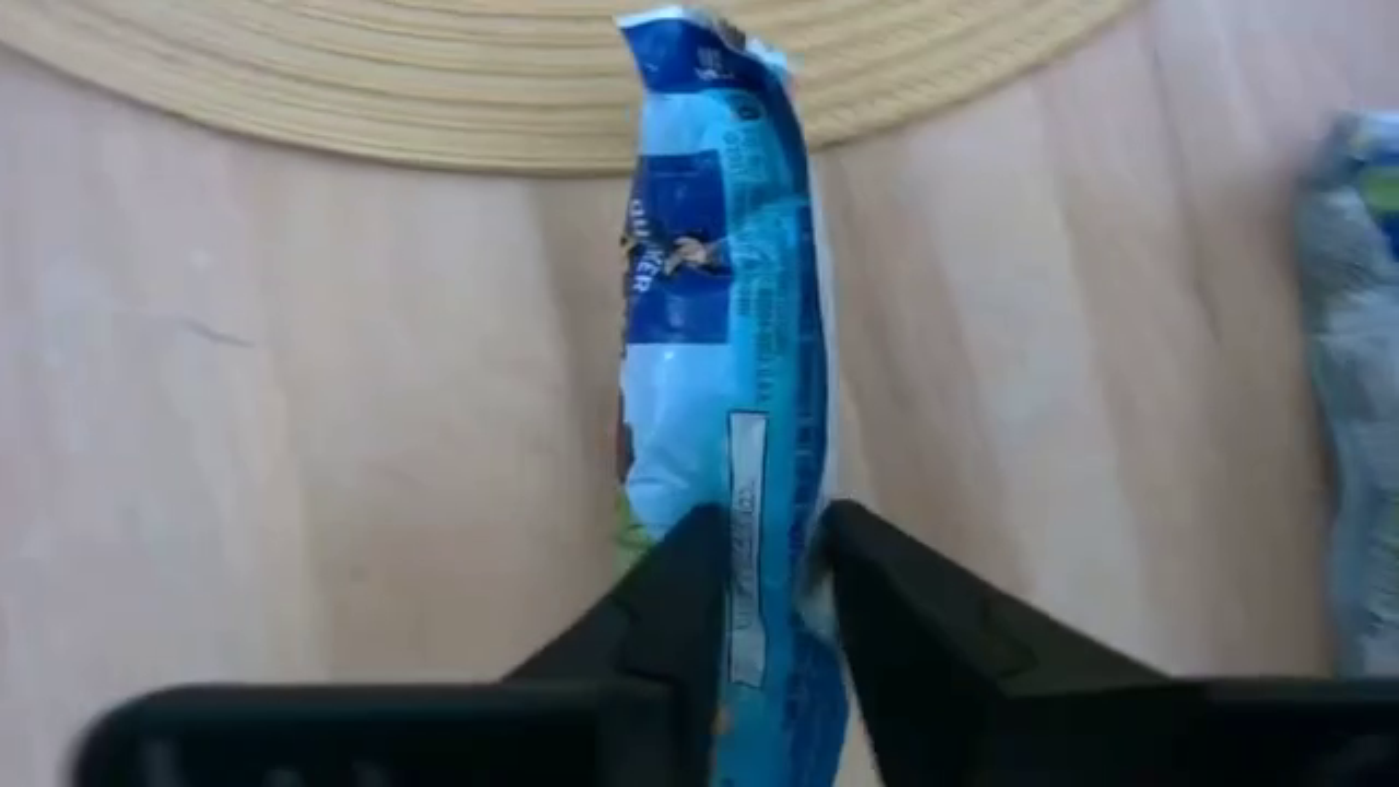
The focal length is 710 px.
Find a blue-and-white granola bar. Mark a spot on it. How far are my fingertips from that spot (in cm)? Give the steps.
Where the fingertips would meet: at (771, 524), depth: about 11.0 cm
Blue-and-white granola bar: at (711, 307), depth: about 9.2 cm
Ahead = object depth - fingertip depth = 9.2 - 11.0 = -1.8 cm
Right of the fingertips: about -0.9 cm
Down from the fingertips: about -3.1 cm
Straight-line distance = sqrt(ahead^2 + right^2 + down^2) = sqrt((-1.8)^2 + (-0.9)^2 + (-3.1)^2) = 3.7 cm
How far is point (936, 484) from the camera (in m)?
0.12
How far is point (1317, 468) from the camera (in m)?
0.13
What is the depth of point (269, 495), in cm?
10.9
